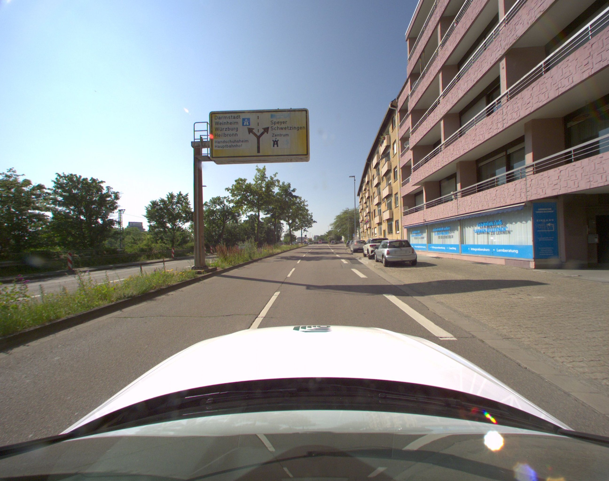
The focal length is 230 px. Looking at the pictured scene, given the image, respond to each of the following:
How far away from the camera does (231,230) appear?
52.3 meters

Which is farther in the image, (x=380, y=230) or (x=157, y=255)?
(x=380, y=230)

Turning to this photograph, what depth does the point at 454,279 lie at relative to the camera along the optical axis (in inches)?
308

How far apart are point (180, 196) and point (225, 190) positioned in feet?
37.2

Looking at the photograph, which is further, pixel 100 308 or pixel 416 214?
pixel 416 214

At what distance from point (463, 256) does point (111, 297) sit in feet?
51.1

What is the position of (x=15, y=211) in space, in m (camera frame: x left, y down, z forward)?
(18.59, -1.74, 14.46)

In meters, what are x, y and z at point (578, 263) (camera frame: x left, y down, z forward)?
(-9.95, 0.89, 8.42)

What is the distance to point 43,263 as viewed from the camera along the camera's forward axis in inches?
593

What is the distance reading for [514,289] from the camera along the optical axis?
6.02 meters

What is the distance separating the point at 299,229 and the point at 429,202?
166 feet

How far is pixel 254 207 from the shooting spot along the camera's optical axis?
83.4ft

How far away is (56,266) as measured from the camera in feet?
50.6

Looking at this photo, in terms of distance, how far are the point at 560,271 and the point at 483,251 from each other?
142 inches

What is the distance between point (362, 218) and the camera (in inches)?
2207

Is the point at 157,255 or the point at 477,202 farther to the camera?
the point at 157,255

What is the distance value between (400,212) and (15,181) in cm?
2903

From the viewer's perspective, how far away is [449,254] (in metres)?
14.4

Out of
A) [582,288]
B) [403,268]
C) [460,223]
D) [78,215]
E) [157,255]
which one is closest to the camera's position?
[582,288]

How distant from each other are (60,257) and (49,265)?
1056 millimetres

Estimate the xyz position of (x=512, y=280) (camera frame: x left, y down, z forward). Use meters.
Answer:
(-6.21, 1.25, 6.96)

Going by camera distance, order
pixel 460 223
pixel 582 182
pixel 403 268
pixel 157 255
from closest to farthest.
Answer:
pixel 582 182, pixel 403 268, pixel 460 223, pixel 157 255

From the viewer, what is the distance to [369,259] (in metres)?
16.5
